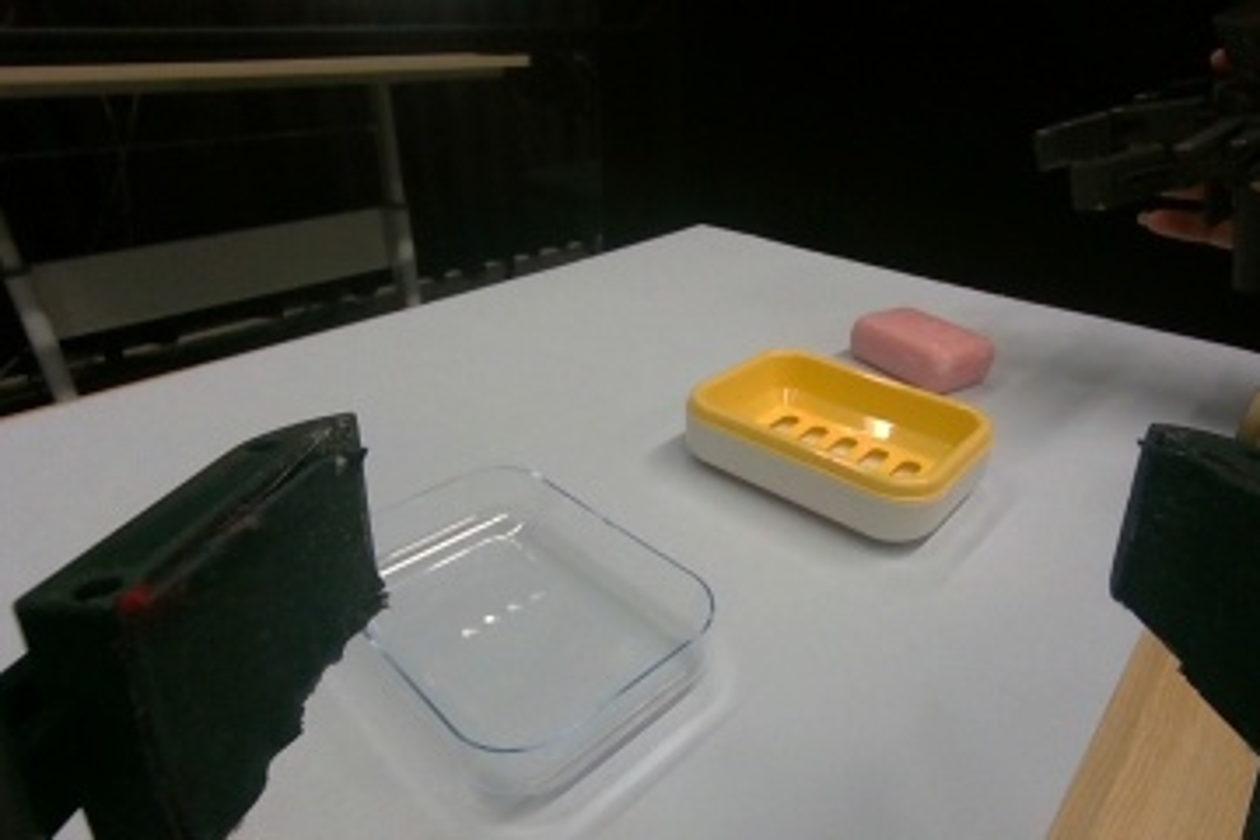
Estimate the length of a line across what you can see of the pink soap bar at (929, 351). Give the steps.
True span ≈ 8.5 cm
Opposite edges: (855, 322), (985, 374)
Apparent span = √((985 − 855)² + (374 − 322)²) = 140 px
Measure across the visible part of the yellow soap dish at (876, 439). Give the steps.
True span ≈ 13.2 cm
Opposite edges: (694, 395), (969, 487)
Apparent span = √((969 − 694)² + (487 − 395)²) = 290 px
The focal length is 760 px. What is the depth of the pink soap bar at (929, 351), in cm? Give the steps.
Depth = focal length × true span / apparent span = 760 × 8.5 / 140 = 46.1 cm
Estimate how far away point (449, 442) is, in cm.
40.0
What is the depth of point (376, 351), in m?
0.506
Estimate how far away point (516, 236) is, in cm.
256.7
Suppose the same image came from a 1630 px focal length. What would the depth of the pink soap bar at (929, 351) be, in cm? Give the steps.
Depth = focal length × true span / apparent span = 1630 × 8.5 / 140 = 99.0 cm
